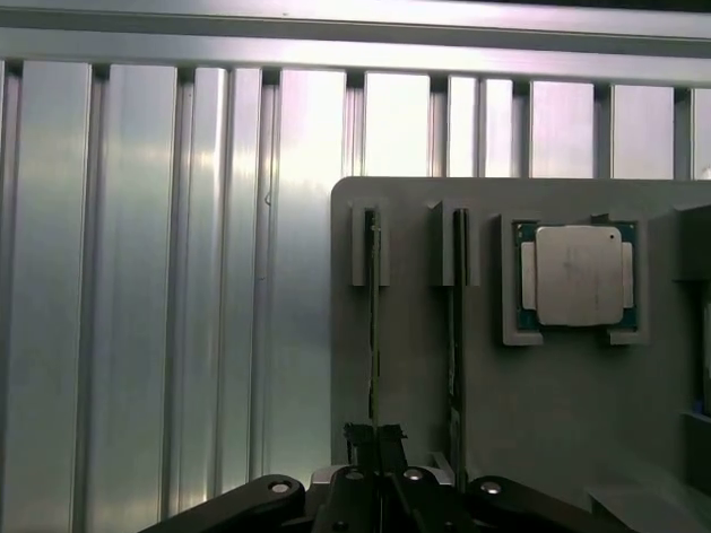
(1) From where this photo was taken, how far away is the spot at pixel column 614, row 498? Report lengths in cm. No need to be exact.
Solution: Its depth is about 19 centimetres.
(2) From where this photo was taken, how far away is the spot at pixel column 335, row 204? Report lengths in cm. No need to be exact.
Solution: Its depth is about 20 centimetres.
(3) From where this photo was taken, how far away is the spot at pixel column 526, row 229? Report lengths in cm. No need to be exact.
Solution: Its depth is about 19 centimetres.
